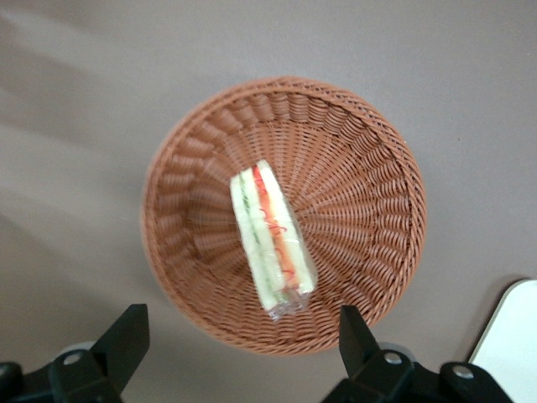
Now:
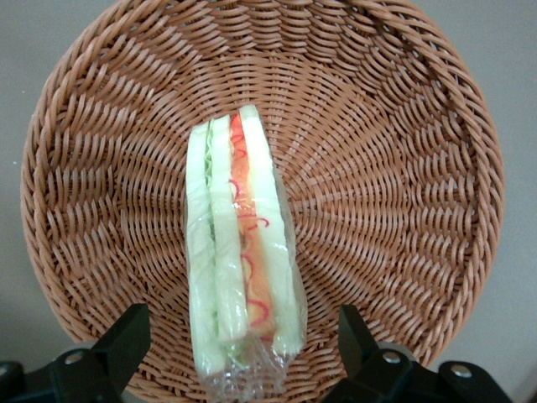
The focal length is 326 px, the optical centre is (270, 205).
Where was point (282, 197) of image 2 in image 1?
[291, 213]
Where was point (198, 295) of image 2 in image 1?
[257, 272]
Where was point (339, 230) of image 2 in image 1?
[332, 223]
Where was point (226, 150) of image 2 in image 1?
[254, 191]
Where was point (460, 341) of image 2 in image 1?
[431, 282]
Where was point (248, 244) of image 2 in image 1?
[277, 242]
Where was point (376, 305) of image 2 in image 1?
[366, 266]
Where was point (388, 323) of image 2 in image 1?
[374, 276]
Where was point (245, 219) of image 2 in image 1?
[273, 229]
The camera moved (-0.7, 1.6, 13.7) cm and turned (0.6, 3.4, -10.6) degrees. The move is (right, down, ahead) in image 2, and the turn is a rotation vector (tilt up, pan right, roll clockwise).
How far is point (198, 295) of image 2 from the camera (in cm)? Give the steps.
Same point in image 1: (257, 272)
Lens distortion: small
Without the rotation = (257, 272) rotated by (-0.6, -3.4, 10.6) degrees = (225, 271)
Parallax in x = 225 - 198 = 27 px
Pixels from centre = 225 - 270 = -45 px
Depth = (focal length * move right - pixels from centre * move ahead) / parallax = (326 * (-0.7) - (-45) * 13.7) / 27 = (-228.2 - (-616.5)) / 27 = 388.3 / 27 = 14.4 cm
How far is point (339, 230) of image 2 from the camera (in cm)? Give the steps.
Same point in image 1: (332, 223)
Lens distortion: small
Without the rotation = (332, 223) rotated by (-0.6, -3.4, 10.6) degrees = (308, 235)
Parallax in x = 308 - 339 = -31 px
Pixels from centre = 308 - 270 = 38 px
Depth = (focal length * move right - pixels from centre * move ahead) / parallax = (326 * (-0.7) - 38 * 13.7) / (-31) = (-228.2 - 520.6) / (-31) = -748.8 / (-31) = 24.2 cm
